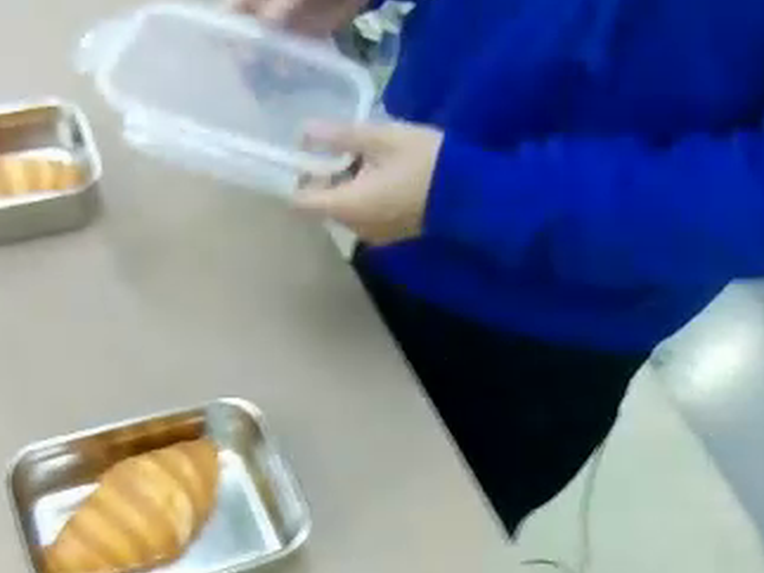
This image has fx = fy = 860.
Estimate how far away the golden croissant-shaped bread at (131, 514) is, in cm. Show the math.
Real size: about 11.0 cm
Edge pixels: (57, 535), (212, 492)
Apparent size = sqrt((212 - 57)^2 + (535 - 492)^2) = 161 px
Depth = focal length * real size / apparent size = 860 * 11.0 / 161 = 58.8 cm
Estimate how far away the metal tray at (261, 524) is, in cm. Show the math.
Real size: about 19.3 cm
Edge pixels: (23, 545), (294, 477)
Apparent size = sqrt((294 - 23)^2 + (545 - 477)^2) = 279 px
Depth = focal length * real size / apparent size = 860 * 19.3 / 279 = 59.5 cm
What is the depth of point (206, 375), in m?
0.67
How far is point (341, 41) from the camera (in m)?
2.35
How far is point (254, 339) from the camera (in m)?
0.70
